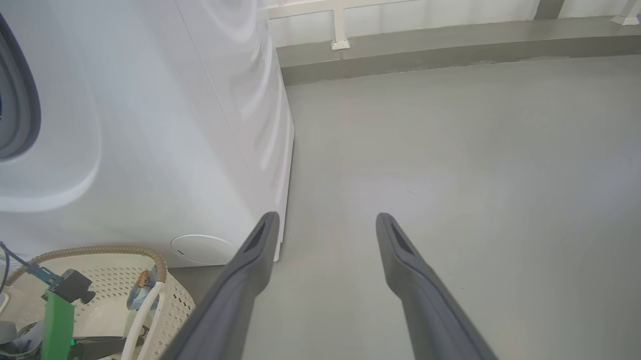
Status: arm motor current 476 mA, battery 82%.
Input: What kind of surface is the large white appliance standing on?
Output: A smooth grey floor.
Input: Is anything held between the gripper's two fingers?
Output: No, nothing is.
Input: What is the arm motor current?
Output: 476 mA
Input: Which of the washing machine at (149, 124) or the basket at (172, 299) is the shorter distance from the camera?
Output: The washing machine
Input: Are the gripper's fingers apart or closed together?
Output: The gripper's fingers are apart.
